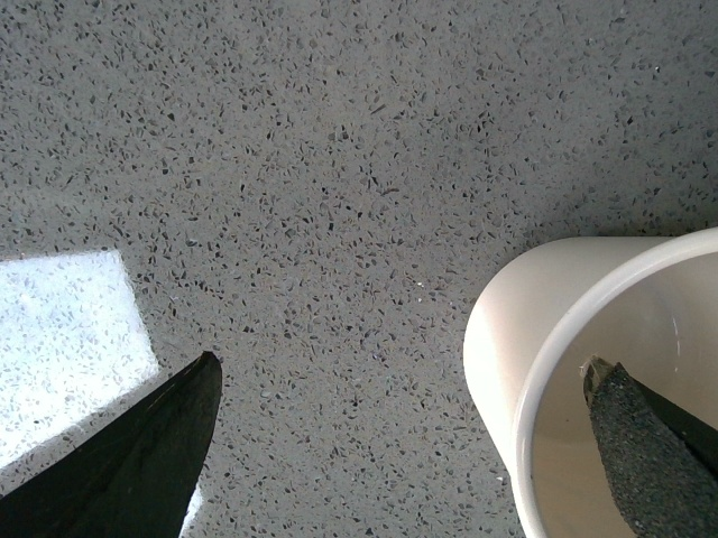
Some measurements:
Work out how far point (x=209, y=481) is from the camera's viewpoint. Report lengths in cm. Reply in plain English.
In camera coordinates, point (x=209, y=481) has a depth of 18.3 cm.
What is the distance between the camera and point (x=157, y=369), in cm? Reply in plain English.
The range from the camera to point (x=157, y=369) is 17.9 cm.
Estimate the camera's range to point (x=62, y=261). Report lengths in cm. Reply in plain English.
Measured from the camera, point (x=62, y=261) is 17.7 cm away.
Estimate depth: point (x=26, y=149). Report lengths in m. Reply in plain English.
The distance from the camera to point (x=26, y=149) is 0.174 m.
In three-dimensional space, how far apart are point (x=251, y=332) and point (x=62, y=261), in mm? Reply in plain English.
Taking depth into account, point (x=251, y=332) and point (x=62, y=261) are 81 mm apart.
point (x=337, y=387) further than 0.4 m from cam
no
